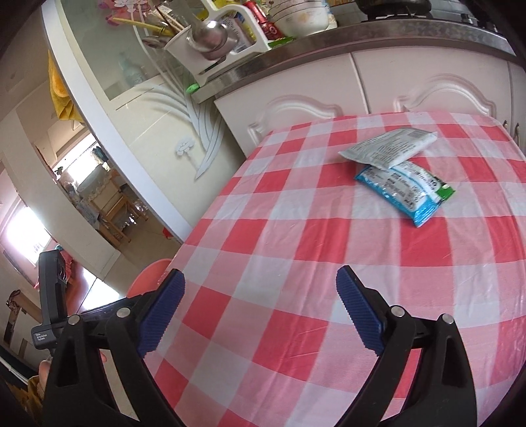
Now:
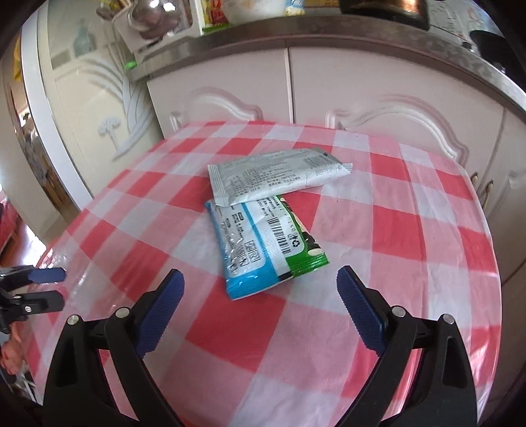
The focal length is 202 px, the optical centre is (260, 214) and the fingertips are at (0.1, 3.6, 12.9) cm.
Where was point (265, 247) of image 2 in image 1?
[423, 187]
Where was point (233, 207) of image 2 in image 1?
[387, 171]
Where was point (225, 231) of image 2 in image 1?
[391, 187]
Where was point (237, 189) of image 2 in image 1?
[384, 159]
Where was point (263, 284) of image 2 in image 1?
[431, 211]
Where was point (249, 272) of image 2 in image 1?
[421, 205]
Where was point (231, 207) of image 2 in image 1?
[386, 171]
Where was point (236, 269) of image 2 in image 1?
[414, 205]
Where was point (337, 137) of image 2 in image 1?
[409, 117]
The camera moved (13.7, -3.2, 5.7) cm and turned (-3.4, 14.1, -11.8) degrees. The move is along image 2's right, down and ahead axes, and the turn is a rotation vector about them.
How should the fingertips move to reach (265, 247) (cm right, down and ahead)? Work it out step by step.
Match in image 1: (423, 187)
Lens distortion: too large to triangulate
Estimated depth ≈ 15.4 cm
Right of the camera = (x − centre x) × depth ÷ focal length = (265 − 260) × 15.4 ÷ 202 = 0.4 cm
Down from the camera = (y − centre y) × depth ÷ focal length = (247 − 214) × 15.4 ÷ 202 = 2.5 cm
From the fingertips = (right, down, depth) − fingertips = (0.4, 2.5, 15.4) − (0.1, 3.6, 12.9) = (0.3, -1.1, 2.5) cm
If I closed now, would that point be between the fingertips? no
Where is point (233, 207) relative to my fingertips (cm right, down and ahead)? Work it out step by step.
Match in image 1: (387, 171)
Lens distortion: too large to triangulate
Estimated depth ≈ 18.7 cm
Right of the camera = (x − centre x) × depth ÷ focal length = (233 − 260) × 18.7 ÷ 202 = -2.5 cm
Down from the camera = (y − centre y) × depth ÷ focal length = (207 − 214) × 18.7 ÷ 202 = -0.6 cm
From the fingertips = (right, down, depth) − fingertips = (-2.5, -0.6, 18.7) − (0.1, 3.6, 12.9) = (-2.6, -4.2, 5.8) cm
If I closed now, would that point be between the fingertips? no
